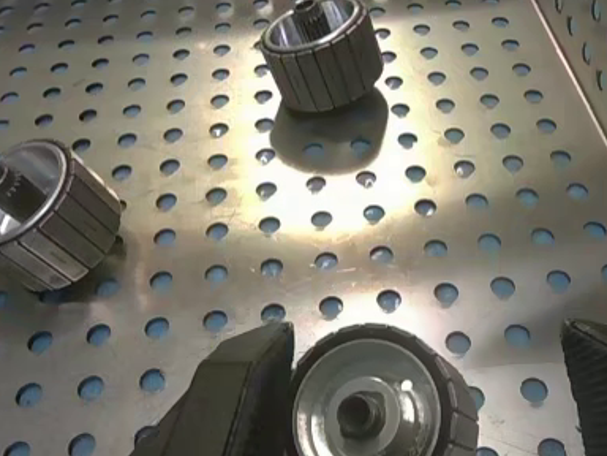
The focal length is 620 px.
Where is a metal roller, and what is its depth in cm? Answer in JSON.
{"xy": [321, 48], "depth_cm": 18.0}
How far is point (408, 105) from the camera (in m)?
0.200
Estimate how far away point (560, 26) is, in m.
0.211
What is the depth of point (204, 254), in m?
0.169
